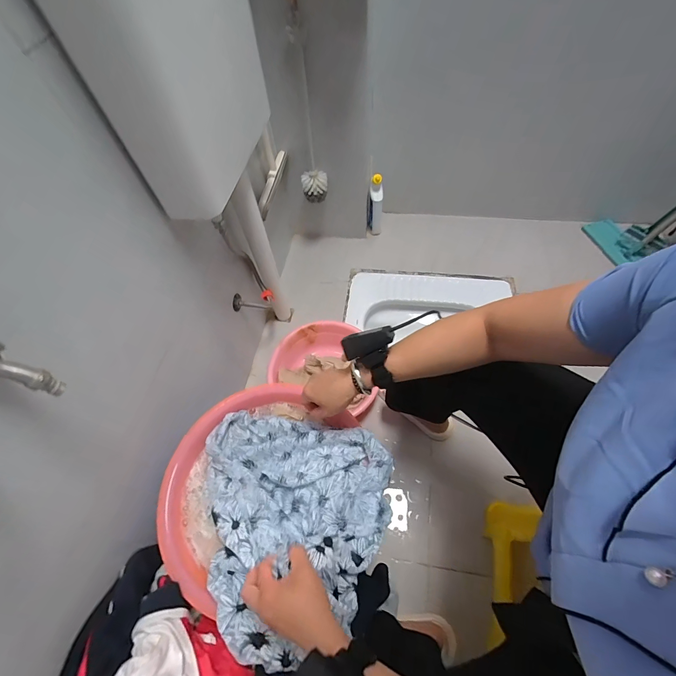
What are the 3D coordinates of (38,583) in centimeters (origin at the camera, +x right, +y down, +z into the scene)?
(-42.3, 34.7, 47.3)

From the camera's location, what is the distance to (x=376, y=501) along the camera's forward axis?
0.507 m

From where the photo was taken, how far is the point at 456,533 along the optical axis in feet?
2.496

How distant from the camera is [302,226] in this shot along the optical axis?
1.288m

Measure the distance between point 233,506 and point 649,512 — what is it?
0.501 meters

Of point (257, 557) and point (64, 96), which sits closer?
point (64, 96)

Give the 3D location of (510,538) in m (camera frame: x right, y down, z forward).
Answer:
(0.328, 0.382, 0.637)

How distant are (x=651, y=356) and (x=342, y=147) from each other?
104.8cm

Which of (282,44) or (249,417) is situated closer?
(249,417)

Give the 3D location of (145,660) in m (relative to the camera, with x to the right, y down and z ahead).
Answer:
(-0.231, 0.387, 0.401)

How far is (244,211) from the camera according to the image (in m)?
0.779

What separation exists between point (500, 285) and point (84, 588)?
1233 mm

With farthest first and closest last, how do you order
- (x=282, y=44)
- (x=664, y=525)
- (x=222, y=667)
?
(x=282, y=44) → (x=222, y=667) → (x=664, y=525)

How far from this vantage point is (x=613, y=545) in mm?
220

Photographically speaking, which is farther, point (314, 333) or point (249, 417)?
point (314, 333)

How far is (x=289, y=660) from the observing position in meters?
0.428

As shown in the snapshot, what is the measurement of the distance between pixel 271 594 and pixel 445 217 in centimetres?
129.6

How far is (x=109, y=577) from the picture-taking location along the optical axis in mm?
531

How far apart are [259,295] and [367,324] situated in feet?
1.338

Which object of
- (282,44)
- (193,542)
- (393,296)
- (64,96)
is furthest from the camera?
(393,296)

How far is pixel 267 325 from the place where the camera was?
1069 millimetres

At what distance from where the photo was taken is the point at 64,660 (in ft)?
1.479

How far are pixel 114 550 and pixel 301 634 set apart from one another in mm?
395
